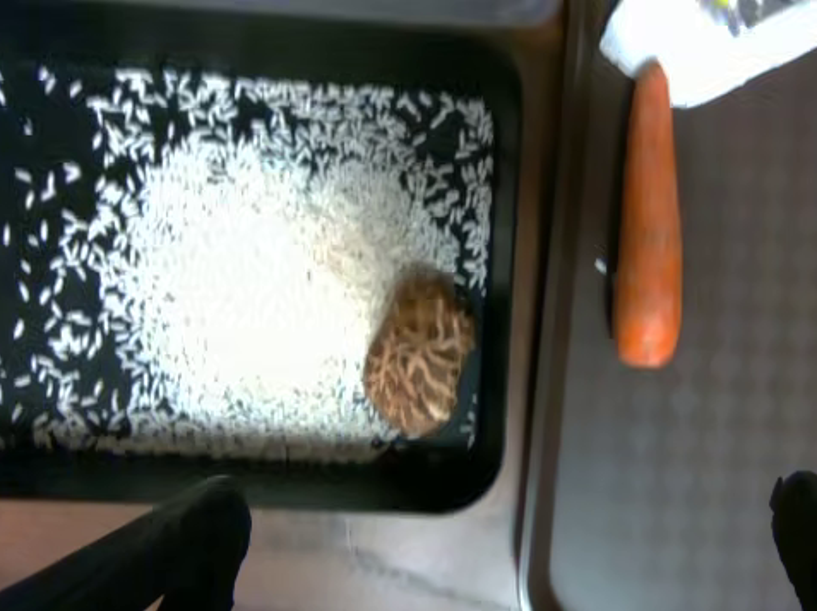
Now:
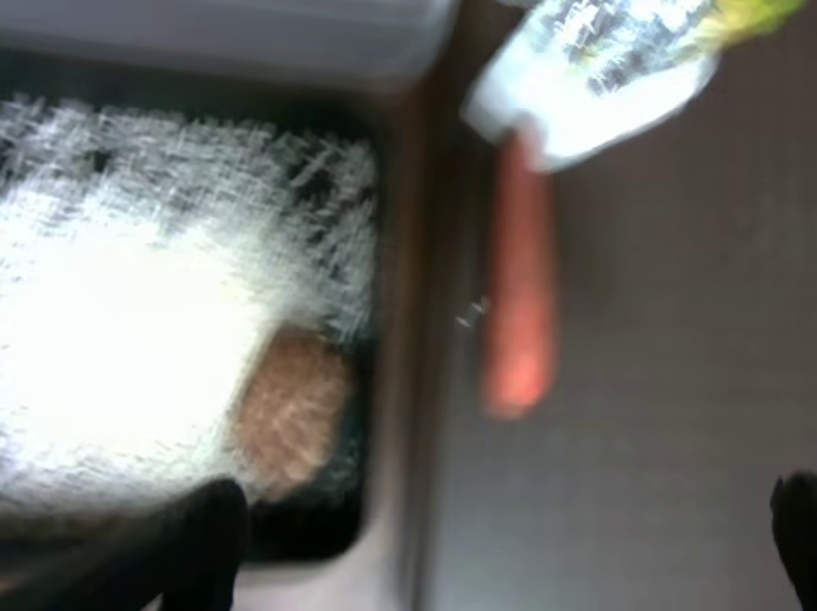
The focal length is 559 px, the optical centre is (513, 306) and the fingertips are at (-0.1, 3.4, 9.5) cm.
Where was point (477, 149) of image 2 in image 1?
[604, 97]
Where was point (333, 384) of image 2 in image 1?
[456, 340]
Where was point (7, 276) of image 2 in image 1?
[166, 236]
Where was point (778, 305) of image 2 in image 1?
out of view
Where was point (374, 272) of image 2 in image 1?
[490, 232]
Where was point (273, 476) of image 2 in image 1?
[400, 428]
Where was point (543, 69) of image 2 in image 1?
[674, 7]
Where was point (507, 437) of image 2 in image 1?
[634, 397]
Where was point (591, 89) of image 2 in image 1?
[727, 27]
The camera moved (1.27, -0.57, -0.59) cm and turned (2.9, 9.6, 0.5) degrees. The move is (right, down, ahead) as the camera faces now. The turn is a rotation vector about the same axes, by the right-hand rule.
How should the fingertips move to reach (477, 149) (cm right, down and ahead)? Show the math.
Match in image 1: (604, 97)
Lens distortion: small, but there's too little parallax to triangulate reliably
Estimated depth ≈ 27.1 cm
Right of the camera = (x - centre x) * depth / focal length = (477 - 513) * 27.1 / 559 = -1.7 cm
Down from the camera = (y - centre y) * depth / focal length = (149 - 306) * 27.1 / 559 = -7.6 cm
Offset = (right, down, depth) - fingertips = (-1.7, -7.6, 27.1) - (-0.1, 3.4, 9.5) = (-1.6, -11.0, 17.6) cm
Is that point where the fingertips would close? no
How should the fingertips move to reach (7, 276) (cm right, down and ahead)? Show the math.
Match in image 1: (166, 236)
Lens distortion: small, but there's too little parallax to triangulate reliably
Estimated depth ≈ 22.1 cm
Right of the camera ≈ -20.3 cm
Down from the camera ≈ -1.2 cm
Offset = (right, down, depth) - fingertips = (-20.3, -1.2, 22.1) - (-0.1, 3.4, 9.5) = (-20.2, -4.6, 12.6) cm
Is that point where the fingertips would close? no
